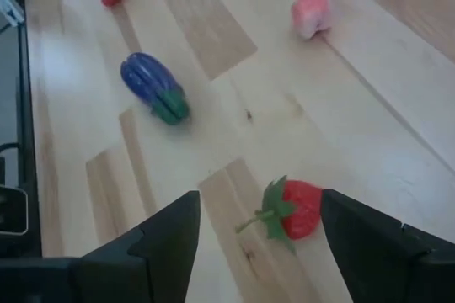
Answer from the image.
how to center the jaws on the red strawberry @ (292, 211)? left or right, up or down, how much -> Right 1.9 cm, down 2.3 cm.
